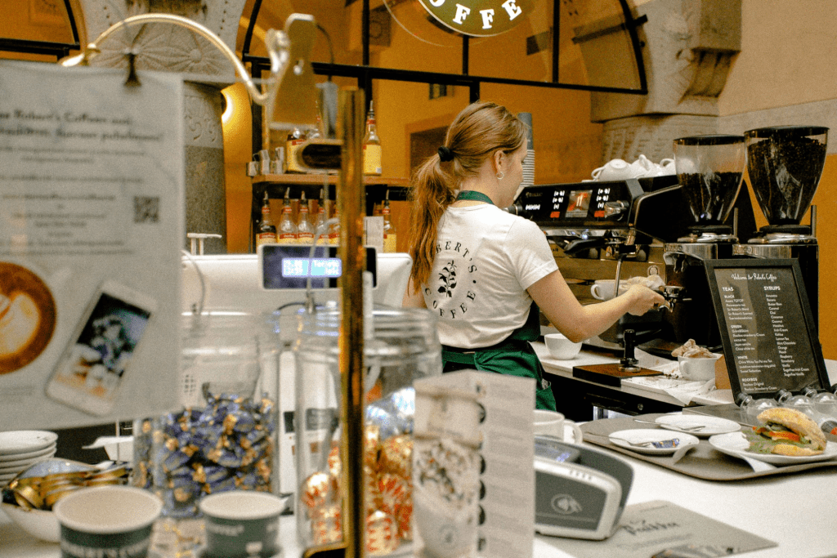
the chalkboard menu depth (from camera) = 8.2 ft
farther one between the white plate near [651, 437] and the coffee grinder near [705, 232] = the coffee grinder
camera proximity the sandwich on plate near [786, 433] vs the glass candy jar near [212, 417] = the glass candy jar
